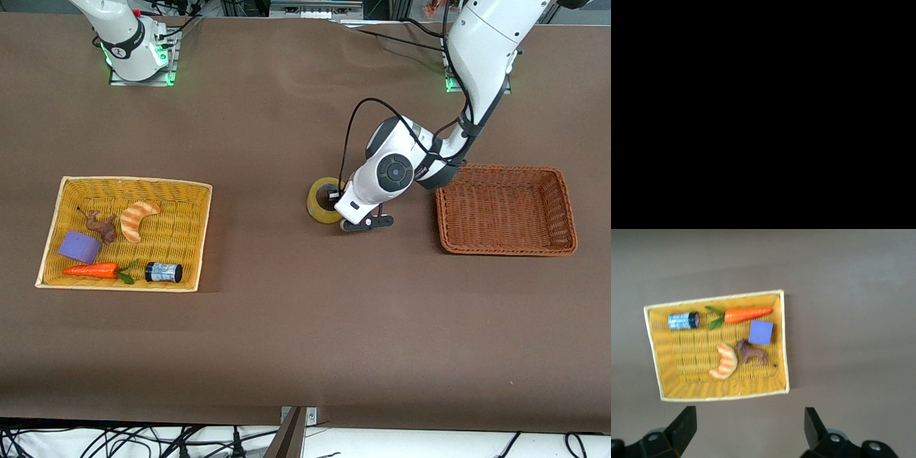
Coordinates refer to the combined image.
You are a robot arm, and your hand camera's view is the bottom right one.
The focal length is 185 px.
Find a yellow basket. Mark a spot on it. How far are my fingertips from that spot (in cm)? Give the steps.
Where the fingertips would meet: at (752, 411), depth: about 16.4 cm
Yellow basket: at (782, 338), depth: about 49.9 cm
Forward = object depth - fingertip depth = 49.9 - 16.4 = 33.5 cm
Right of the fingertips: about 5.9 cm
Down from the fingertips: about -7.4 cm
Total distance = sqrt(forward^2 + right^2 + down^2) = sqrt(33.5^2 + 5.9^2 + (-7.4)^2) = 34.8 cm
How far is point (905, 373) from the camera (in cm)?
57.1
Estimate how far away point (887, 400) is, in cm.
58.5
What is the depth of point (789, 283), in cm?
54.9
